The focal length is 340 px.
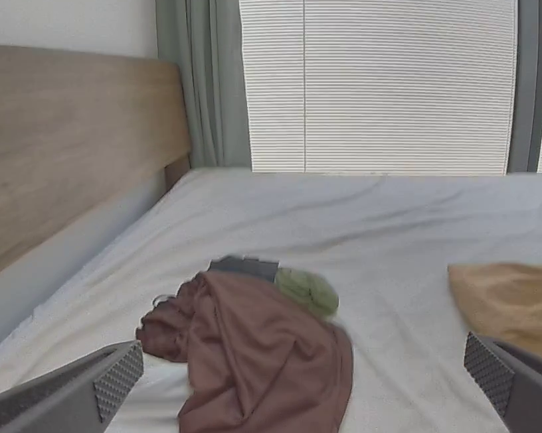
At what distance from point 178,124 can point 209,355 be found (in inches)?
43.71

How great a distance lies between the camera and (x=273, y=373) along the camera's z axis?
1.393 ft

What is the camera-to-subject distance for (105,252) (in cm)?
78.5

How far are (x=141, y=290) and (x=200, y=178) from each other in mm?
748

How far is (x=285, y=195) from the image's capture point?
1.159 meters

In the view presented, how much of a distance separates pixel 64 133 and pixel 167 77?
66.4cm

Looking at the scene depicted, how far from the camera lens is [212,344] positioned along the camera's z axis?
1.436ft

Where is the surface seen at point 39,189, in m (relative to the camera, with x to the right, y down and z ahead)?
(-0.463, -0.042, 0.618)

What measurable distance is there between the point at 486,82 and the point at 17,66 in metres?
1.785

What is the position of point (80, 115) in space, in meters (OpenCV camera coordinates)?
(-0.459, -0.230, 0.745)

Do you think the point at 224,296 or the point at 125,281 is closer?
the point at 224,296

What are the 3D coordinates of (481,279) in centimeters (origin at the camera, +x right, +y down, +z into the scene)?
(38.1, 12.4, 56.3)

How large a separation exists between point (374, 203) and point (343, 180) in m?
0.266

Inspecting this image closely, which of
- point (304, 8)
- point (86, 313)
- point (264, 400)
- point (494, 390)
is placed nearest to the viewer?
point (494, 390)

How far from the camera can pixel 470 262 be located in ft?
2.319

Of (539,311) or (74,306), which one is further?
(74,306)

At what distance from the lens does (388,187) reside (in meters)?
1.224

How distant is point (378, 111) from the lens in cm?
147.3

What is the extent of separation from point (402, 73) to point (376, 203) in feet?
2.416

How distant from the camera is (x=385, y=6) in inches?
51.47

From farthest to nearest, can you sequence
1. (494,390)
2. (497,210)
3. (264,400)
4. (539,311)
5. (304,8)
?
(304,8), (497,210), (539,311), (264,400), (494,390)

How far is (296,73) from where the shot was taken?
1441mm

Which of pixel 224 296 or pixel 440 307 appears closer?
pixel 224 296
